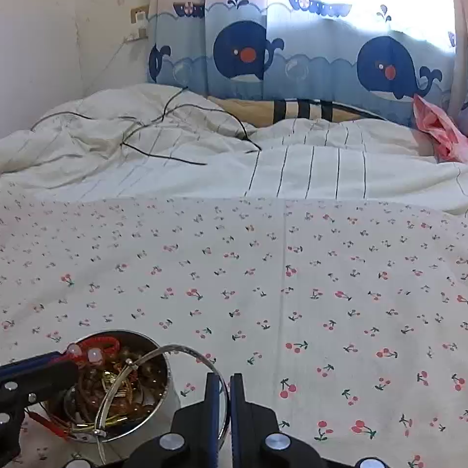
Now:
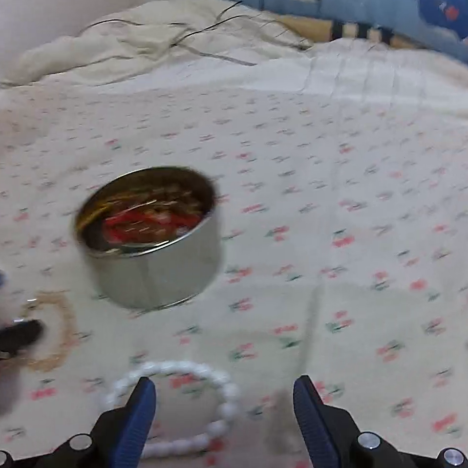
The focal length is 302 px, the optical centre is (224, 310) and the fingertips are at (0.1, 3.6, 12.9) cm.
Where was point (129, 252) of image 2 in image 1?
[98, 430]
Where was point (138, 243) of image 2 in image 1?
[105, 416]
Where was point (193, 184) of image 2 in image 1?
[148, 349]
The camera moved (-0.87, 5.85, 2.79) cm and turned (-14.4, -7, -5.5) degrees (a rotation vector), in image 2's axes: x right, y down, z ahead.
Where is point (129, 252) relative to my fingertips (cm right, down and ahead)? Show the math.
Match in image 1: (98, 430)
Lens distortion: too large to triangulate
Estimated depth ≈ 16.9 cm
Right of the camera ≈ -5.6 cm
Down from the camera ≈ -3.4 cm
From the fingertips = (right, down, depth) - fingertips = (-5.6, -3.4, 16.9) - (0.1, 3.6, 12.9) = (-5.7, -7.0, 4.0) cm
Between the fingers? no
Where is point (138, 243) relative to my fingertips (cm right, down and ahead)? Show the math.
Match in image 1: (105, 416)
Lens distortion: too large to triangulate
Estimated depth ≈ 17.2 cm
Right of the camera ≈ -5.2 cm
Down from the camera ≈ -4.0 cm
From the fingertips = (right, down, depth) - fingertips = (-5.2, -4.0, 17.2) - (0.1, 3.6, 12.9) = (-5.3, -7.6, 4.3) cm
Between the fingers? no
